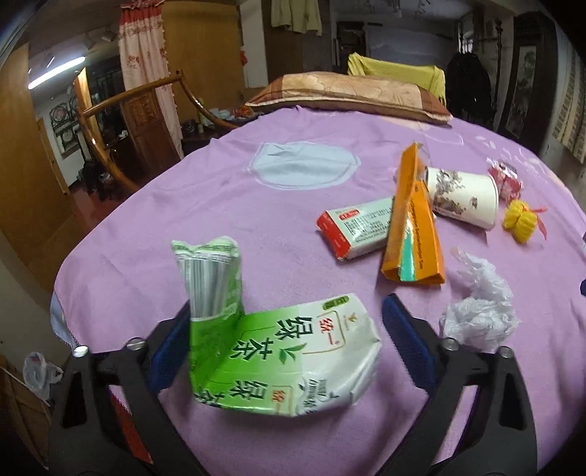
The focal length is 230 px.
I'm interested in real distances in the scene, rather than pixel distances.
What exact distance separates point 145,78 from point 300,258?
5.932ft

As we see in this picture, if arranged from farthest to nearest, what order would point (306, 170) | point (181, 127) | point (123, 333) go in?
point (181, 127) → point (306, 170) → point (123, 333)

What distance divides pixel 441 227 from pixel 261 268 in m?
0.179

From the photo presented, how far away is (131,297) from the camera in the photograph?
138mm

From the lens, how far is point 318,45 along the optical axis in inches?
78.66

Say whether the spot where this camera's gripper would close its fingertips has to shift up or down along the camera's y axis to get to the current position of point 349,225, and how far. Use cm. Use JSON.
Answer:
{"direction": "up", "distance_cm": 4.2}

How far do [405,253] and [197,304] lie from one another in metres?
0.140

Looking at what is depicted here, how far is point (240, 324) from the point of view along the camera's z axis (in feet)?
0.359

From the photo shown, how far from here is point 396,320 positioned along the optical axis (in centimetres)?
9.3

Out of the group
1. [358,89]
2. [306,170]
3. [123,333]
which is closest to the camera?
[123,333]

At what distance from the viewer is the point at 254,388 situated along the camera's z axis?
0.244 feet

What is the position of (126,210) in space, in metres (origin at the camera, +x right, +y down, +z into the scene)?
(-0.217, -0.030, 0.232)

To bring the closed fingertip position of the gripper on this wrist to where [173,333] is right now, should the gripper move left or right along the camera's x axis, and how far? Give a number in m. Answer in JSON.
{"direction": "left", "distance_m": 0.048}

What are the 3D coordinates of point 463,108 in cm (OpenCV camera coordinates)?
(177.6, -132.4, 159.2)

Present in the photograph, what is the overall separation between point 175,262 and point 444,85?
1451 mm

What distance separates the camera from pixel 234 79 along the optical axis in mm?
1971

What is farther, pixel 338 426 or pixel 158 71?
pixel 158 71

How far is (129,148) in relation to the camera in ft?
7.751

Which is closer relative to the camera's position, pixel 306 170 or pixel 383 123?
pixel 306 170

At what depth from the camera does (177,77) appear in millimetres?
751

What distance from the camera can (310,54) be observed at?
1.891m

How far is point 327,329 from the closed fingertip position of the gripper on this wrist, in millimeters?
39

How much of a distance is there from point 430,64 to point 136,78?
191.76 inches

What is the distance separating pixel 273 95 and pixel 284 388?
65.7 centimetres

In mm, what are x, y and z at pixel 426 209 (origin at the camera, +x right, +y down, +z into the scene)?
(111, -20, 167)

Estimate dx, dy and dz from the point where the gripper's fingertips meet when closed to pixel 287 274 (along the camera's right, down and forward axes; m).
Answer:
(-0.004, -0.005, 0.035)

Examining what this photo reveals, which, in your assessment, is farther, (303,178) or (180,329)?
(303,178)
